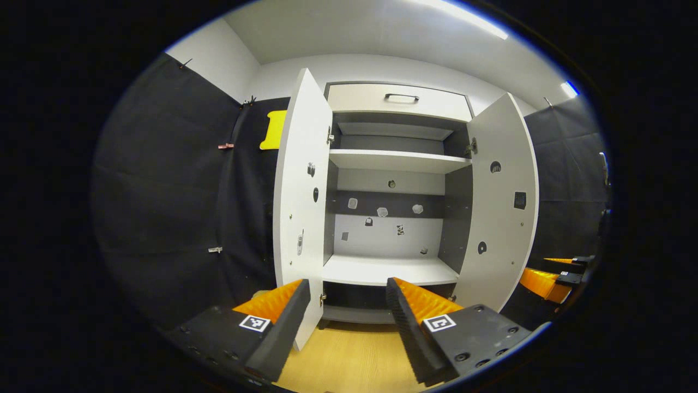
which nearer the spot at pixel [463, 217] vs the spot at pixel [249, 189]: the spot at pixel [463, 217]
the spot at pixel [346, 164] depth value: 70.1cm
farther item, the spot at pixel [309, 167] vs the spot at pixel [396, 233]: the spot at pixel [396, 233]
measured depth of the spot at pixel [354, 271]: 59.2cm
